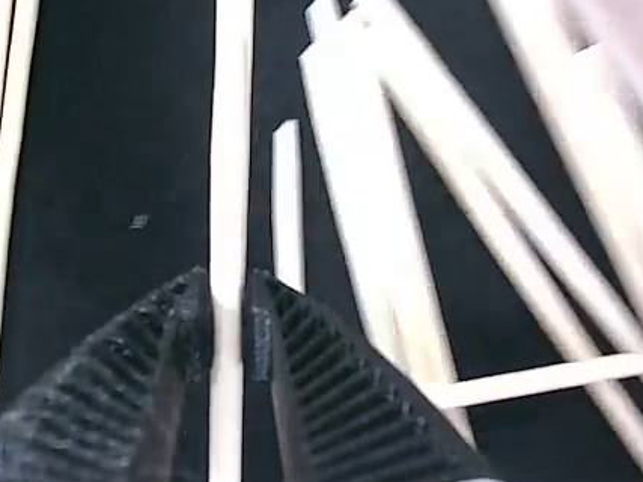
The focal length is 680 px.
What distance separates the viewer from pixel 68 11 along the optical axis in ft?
0.59

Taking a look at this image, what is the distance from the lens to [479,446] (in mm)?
195

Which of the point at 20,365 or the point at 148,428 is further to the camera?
the point at 20,365

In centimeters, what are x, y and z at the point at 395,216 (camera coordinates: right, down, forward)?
(2.0, -0.7, 18.8)

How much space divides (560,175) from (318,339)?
106mm

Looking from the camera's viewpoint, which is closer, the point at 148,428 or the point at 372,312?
the point at 148,428

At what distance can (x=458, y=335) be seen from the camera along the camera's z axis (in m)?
0.19

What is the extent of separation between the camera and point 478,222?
19.0cm

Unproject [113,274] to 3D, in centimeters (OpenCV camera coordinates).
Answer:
(-5.7, 0.9, 18.5)

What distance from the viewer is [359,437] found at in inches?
3.77

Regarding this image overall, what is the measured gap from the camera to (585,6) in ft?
0.61

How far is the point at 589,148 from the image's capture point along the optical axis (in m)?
0.19

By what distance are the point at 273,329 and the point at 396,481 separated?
0.04 m

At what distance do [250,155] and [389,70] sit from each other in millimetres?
44

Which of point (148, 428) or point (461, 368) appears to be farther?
point (461, 368)

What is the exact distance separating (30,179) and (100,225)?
0.02 meters

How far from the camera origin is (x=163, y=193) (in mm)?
184

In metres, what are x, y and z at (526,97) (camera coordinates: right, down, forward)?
(0.055, -0.039, 0.189)

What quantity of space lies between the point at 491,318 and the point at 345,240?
4.5 centimetres

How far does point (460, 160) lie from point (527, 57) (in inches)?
1.30

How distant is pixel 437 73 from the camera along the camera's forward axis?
0.612 ft
